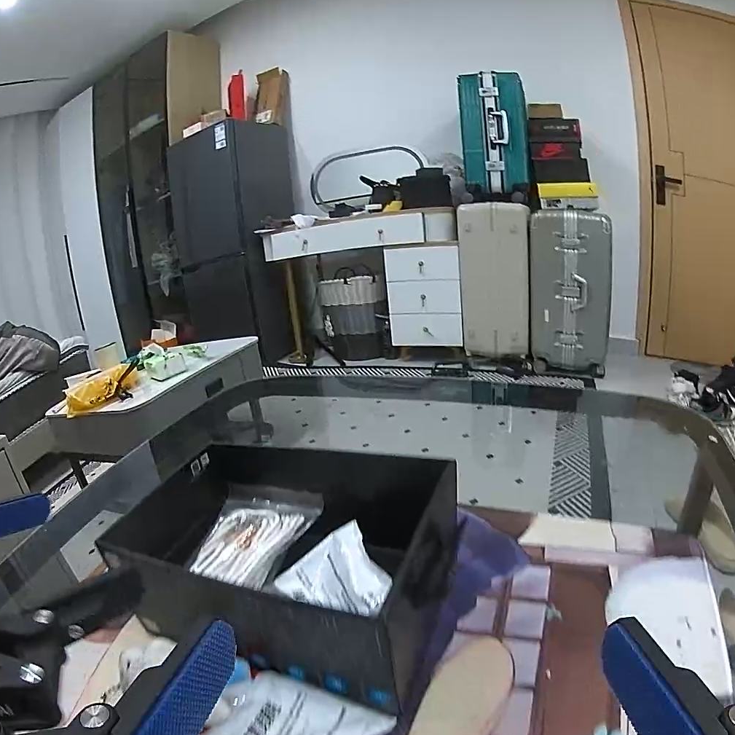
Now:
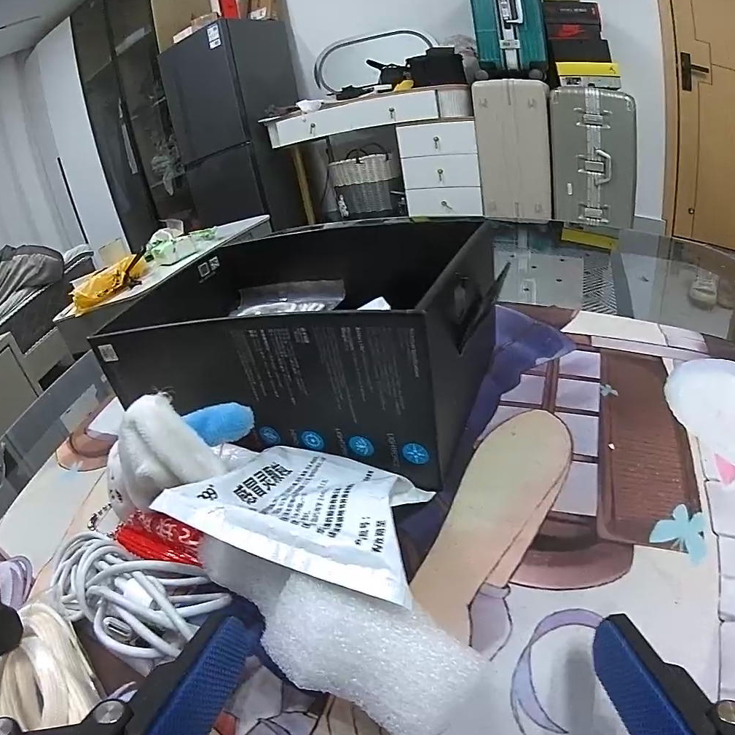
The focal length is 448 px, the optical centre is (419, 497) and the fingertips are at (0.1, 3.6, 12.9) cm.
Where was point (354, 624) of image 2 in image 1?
out of view
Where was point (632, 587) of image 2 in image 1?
out of view
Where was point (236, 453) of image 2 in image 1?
[240, 696]
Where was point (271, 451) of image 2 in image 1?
[262, 681]
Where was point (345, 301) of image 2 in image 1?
[323, 516]
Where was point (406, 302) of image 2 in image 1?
[375, 530]
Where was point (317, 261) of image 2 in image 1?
[300, 475]
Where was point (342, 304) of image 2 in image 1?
[320, 521]
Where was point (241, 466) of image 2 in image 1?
[244, 709]
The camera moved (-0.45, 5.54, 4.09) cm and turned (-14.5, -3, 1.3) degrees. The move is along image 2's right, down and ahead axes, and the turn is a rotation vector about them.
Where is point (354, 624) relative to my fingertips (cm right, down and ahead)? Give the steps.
In image 1: out of view, so can't triangulate
Estimated depth: about 9.7 cm
Right of the camera = (x - centre x) * depth / focal length = (354 - 419) * 9.7 / 448 = -1.4 cm
Down from the camera = (y - centre y) * depth / focal length = (624 - 497) * 9.7 / 448 = 2.7 cm
Offset = (right, down, depth) - fingertips = (-1.4, 2.7, 9.7) - (0.1, 3.6, 12.9) = (-1.5, -0.9, -3.2) cm
Between the fingers? maybe
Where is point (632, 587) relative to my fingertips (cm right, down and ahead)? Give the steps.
In image 1: out of view, so can't triangulate
Estimated depth: about 13.5 cm
Right of the camera: about 7.1 cm
Down from the camera: about 3.0 cm
Offset = (right, down, depth) - fingertips = (7.1, 3.0, 13.5) - (0.1, 3.6, 12.9) = (7.0, -0.6, 0.6) cm
Between the fingers? no
